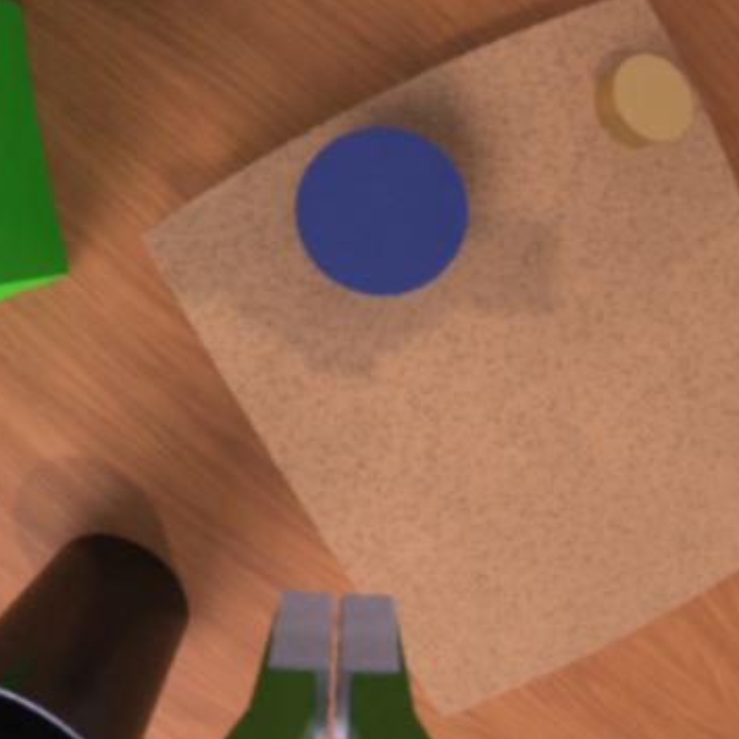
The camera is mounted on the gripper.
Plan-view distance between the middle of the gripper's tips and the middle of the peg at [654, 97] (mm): 145
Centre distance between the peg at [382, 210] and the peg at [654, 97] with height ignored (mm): 90
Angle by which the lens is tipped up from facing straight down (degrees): 12
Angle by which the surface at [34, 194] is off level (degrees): 90
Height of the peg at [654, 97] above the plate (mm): 16
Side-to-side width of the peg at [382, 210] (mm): 47
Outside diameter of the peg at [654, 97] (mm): 27
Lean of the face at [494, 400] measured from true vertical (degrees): 90
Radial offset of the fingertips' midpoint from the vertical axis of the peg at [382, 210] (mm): 74
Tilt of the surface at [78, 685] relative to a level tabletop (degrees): 89
